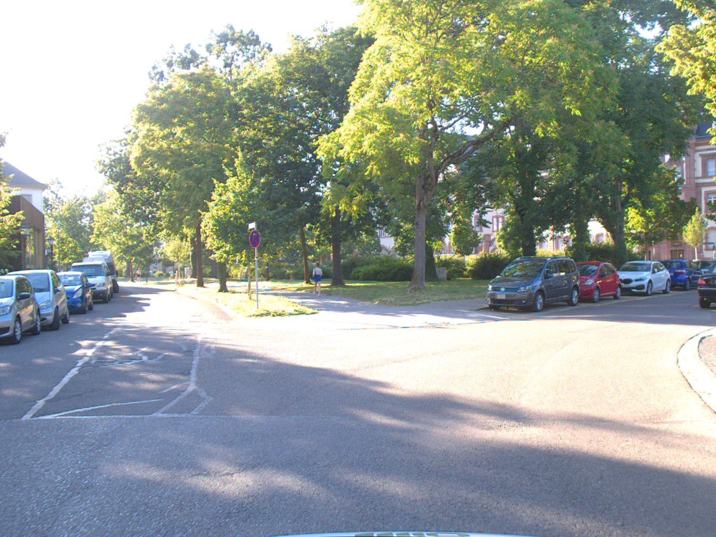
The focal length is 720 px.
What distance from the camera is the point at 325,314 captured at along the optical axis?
2357 cm

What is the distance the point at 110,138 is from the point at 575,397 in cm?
5233

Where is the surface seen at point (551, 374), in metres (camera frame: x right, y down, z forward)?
(2.62, 1.36, 9.75)

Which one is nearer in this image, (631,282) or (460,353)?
(460,353)

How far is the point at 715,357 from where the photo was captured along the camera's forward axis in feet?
33.6

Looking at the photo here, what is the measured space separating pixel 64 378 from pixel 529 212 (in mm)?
33919

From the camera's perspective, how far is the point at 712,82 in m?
8.23

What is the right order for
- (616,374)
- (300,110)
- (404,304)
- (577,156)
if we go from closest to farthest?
(616,374) < (404,304) < (577,156) < (300,110)

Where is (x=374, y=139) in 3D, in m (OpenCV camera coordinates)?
(0.55, -4.21, 24.73)

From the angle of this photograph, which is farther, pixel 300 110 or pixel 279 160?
pixel 279 160

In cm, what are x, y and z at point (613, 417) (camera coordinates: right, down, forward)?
(254, 141, 713)

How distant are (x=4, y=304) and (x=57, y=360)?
13.1ft

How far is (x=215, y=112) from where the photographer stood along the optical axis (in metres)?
42.8

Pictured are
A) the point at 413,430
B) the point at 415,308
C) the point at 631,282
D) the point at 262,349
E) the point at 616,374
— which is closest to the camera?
the point at 413,430

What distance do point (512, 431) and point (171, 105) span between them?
38.9 m

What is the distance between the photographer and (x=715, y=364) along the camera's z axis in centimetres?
951

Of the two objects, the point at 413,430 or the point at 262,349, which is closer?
the point at 413,430

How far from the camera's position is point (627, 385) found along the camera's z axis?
29.0 feet

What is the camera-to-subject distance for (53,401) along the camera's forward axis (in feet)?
28.1

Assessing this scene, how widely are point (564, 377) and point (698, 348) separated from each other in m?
3.15

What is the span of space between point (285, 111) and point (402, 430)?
43.2 metres

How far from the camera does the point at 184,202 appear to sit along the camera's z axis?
148ft

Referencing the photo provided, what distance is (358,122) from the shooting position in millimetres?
24489
